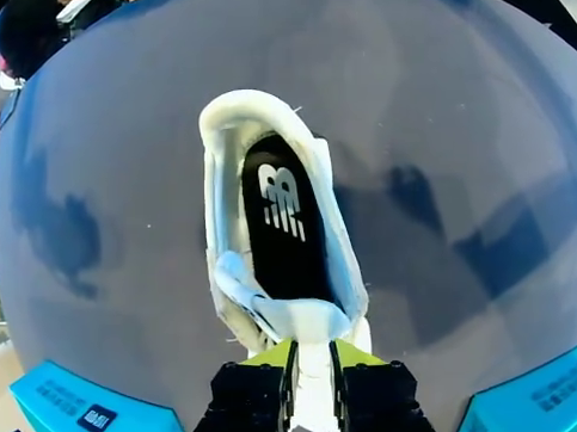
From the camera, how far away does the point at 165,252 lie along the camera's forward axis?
236 mm

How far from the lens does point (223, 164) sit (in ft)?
0.486

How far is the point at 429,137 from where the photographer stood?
0.211m

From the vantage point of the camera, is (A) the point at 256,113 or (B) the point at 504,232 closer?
(A) the point at 256,113

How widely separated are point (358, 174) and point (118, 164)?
10.38 inches

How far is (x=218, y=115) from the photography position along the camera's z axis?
11.1 cm

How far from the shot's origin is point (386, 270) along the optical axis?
8.47 inches

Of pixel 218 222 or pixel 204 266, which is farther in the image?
pixel 204 266

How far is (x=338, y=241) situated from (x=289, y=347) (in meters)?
0.063

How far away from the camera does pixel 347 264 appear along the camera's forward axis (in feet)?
0.424

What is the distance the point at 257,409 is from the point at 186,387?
0.850 ft

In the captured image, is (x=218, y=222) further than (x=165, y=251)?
No

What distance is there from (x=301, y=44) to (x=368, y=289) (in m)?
0.258

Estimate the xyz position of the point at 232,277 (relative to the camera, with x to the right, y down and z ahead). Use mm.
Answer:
(-28, 30, 121)

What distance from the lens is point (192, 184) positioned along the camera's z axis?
0.233m

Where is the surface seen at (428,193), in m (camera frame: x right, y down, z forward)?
(0.130, -0.024, 0.212)

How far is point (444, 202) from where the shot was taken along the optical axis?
21.0 centimetres
